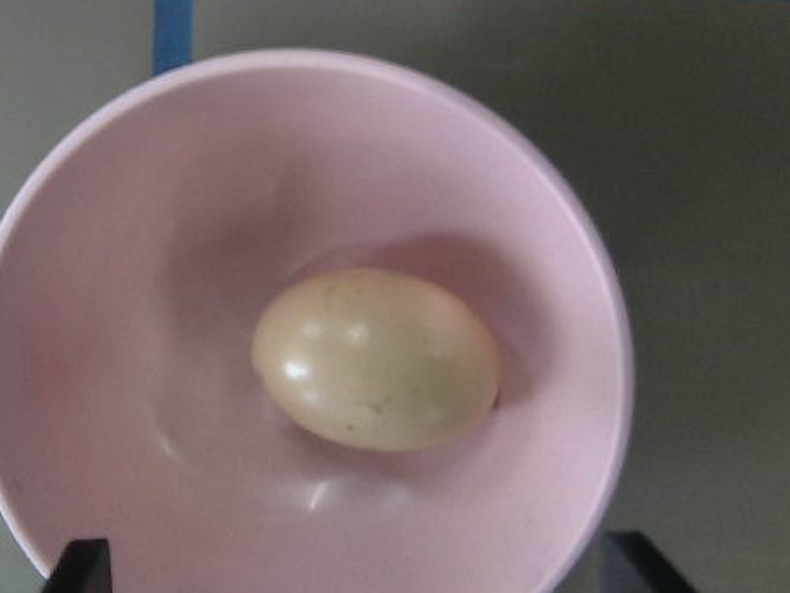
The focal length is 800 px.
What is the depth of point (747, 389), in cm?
21.1
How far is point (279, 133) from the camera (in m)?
0.185
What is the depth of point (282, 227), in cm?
20.7
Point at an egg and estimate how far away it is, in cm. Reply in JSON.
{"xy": [375, 358], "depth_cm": 17.8}
